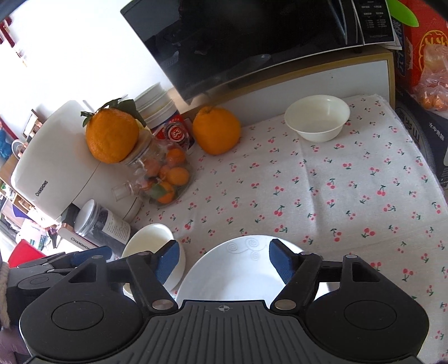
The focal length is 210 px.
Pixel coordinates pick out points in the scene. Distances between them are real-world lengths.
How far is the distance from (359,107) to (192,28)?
339 millimetres

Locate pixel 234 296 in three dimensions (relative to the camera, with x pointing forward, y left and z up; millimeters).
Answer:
(232, -12, -125)

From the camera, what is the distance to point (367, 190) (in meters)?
0.235

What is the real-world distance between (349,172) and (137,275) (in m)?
0.294

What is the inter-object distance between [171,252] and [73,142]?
0.354 meters

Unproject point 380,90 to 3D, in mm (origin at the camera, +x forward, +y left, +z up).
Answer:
(332, -352, 232)

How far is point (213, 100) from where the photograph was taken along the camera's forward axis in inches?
16.86

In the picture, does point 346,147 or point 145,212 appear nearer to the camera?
point 346,147

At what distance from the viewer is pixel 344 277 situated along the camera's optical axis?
0.066m

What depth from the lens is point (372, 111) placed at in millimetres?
296

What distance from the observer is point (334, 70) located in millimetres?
328

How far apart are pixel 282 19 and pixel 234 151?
270 mm

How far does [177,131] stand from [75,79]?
486mm

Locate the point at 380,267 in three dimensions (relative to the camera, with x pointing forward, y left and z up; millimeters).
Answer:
(174, -174, -82)

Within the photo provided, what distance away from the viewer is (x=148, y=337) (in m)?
0.042

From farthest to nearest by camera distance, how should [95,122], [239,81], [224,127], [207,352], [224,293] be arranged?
1. [239,81]
2. [224,127]
3. [95,122]
4. [224,293]
5. [207,352]

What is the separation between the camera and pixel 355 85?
1.119 ft

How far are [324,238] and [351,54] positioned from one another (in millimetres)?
380

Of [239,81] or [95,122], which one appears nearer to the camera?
[95,122]

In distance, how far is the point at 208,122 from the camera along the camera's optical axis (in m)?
0.369

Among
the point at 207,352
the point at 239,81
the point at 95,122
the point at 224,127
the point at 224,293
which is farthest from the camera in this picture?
the point at 239,81

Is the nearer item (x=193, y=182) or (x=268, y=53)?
(x=268, y=53)

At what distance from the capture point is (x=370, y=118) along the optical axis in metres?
0.294
